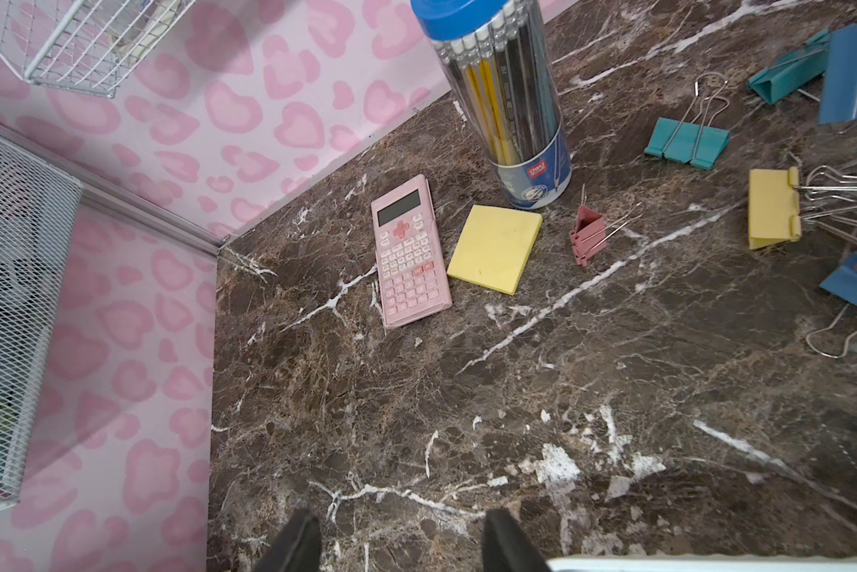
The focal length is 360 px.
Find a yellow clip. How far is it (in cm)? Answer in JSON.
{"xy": [773, 185], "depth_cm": 25.6}
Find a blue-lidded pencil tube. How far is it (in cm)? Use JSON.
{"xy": [485, 34], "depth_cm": 20.7}
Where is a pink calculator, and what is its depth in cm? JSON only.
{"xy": [410, 261], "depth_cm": 40.7}
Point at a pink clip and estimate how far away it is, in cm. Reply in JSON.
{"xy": [590, 232], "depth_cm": 29.0}
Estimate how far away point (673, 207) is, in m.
0.30
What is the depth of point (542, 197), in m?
0.34
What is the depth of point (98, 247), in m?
0.54
